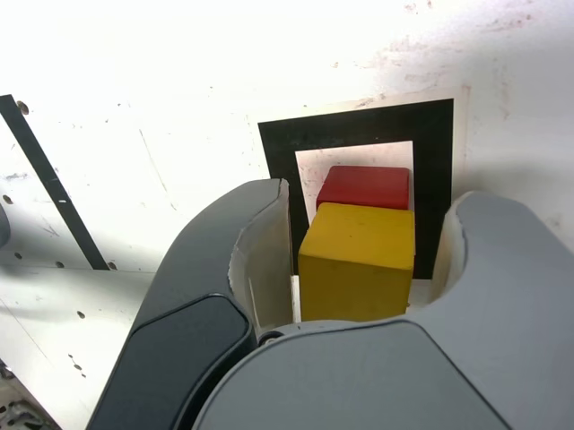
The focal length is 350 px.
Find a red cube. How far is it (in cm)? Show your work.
Location: (361, 185)
Edges: (322, 186), (408, 188)
Apparent span = sqrt((408 - 322)^2 + (188 - 186)^2) = 86 px
Physical span ≈ 4.0 cm
Depth = focal length * physical span / apparent span = 350 * 4.0 / 86 = 16.3 cm
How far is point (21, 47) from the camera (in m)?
0.21
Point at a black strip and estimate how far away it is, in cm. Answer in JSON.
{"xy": [56, 192], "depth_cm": 27.0}
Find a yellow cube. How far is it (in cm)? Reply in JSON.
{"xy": [357, 248], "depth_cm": 12.9}
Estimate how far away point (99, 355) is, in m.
0.39
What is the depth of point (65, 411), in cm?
52.5
